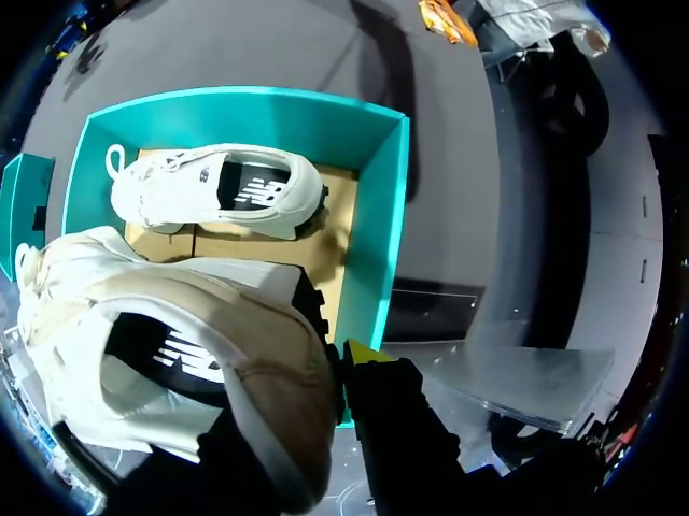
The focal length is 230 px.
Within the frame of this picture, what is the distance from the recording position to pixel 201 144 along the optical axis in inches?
9.26

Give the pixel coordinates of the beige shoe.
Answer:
(183, 343)

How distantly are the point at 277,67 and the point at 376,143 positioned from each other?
24.0 centimetres

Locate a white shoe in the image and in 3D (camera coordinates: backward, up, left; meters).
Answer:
[214,191], at (-0.169, 0.054, 0.102)

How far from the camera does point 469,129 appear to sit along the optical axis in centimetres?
32.2

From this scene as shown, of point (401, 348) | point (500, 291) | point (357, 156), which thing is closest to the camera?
point (357, 156)

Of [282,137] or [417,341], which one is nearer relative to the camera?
[282,137]

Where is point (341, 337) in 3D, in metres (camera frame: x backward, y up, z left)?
(-0.268, -0.100, -0.008)

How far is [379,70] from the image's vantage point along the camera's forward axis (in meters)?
0.288

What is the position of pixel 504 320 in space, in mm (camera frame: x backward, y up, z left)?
(-1348, -502, -1303)

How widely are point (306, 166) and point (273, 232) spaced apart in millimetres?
103

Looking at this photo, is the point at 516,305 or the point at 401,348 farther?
the point at 516,305

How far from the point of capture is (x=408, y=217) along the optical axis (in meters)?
0.318

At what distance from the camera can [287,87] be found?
0.893 ft

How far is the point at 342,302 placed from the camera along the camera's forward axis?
0.955 ft

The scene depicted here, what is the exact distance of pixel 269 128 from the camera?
200 millimetres

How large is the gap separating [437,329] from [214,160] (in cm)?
39.1

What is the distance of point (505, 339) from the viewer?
1.369 metres

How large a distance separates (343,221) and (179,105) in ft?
0.797
